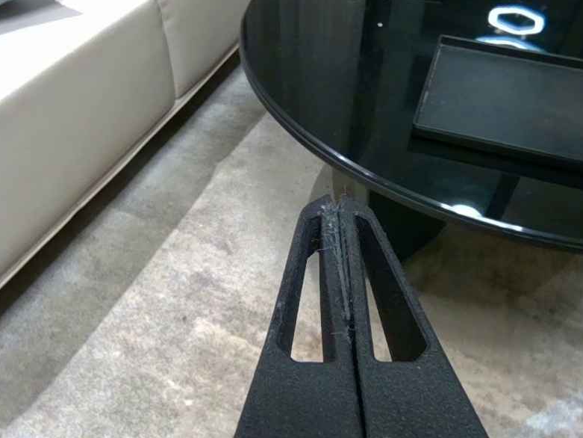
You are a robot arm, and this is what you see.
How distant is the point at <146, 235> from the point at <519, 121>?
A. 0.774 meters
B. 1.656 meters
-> A.
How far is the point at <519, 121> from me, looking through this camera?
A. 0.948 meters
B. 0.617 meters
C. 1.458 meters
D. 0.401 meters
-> B.
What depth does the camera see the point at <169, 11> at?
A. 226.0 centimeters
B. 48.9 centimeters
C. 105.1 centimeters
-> C.
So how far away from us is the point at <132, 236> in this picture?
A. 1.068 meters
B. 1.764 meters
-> A.
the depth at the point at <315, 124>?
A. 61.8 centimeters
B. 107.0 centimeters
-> A.
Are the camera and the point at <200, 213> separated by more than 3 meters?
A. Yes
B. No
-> B.
